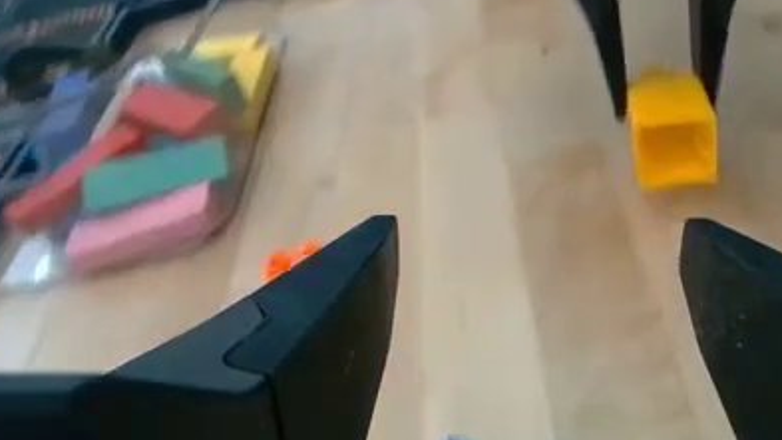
gripper advance needed to reach the red block @ (36, 212) = 20.3cm
fingertip-to-red block @ (36, 212) lateral offset = left by 24.6cm
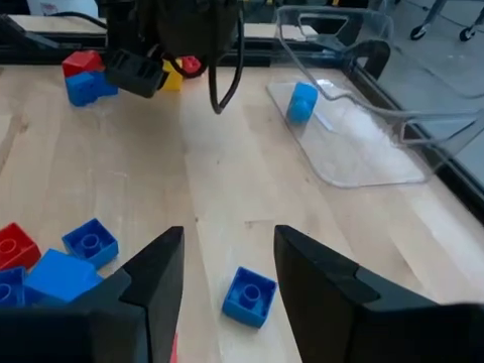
gripper advance needed to reach the red block @ (9, 250) = 12.4cm
fingertip-to-red block @ (9, 250) lateral offset = left by 15.7cm
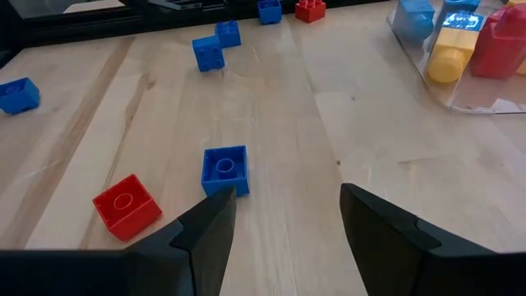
gripper advance needed to reach the red block @ (128, 210) = 5.7cm
fingertip-to-red block @ (128, 210) lateral offset = left by 10.2cm
